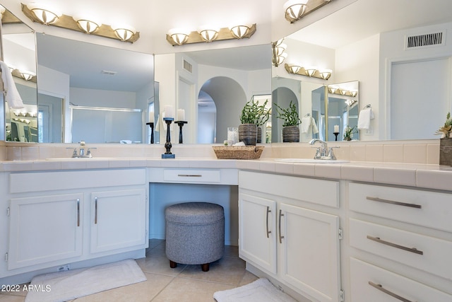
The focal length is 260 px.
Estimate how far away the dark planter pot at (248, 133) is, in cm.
225.8
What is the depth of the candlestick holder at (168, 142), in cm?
239.3
